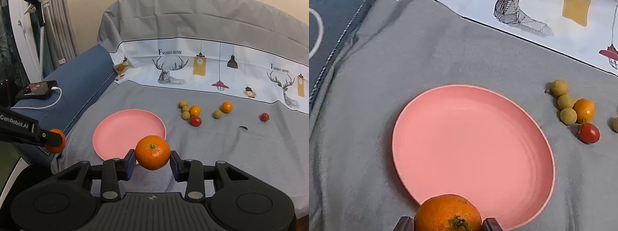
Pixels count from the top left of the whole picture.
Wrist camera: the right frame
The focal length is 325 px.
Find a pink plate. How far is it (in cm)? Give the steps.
Location: (468, 148)
Endpoints: (393, 128), (555, 178)
Apparent span = √((555 - 393)² + (178 - 128)²) = 170 px
True span ≈ 20.2 cm
Depth = focal length × true span / apparent span = 325 × 20.2 / 170 = 38.6 cm
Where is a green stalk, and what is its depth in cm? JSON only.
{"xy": [461, 223], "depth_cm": 13.3}
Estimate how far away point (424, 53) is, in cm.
46.3
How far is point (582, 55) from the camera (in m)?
0.579
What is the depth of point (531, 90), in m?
0.496
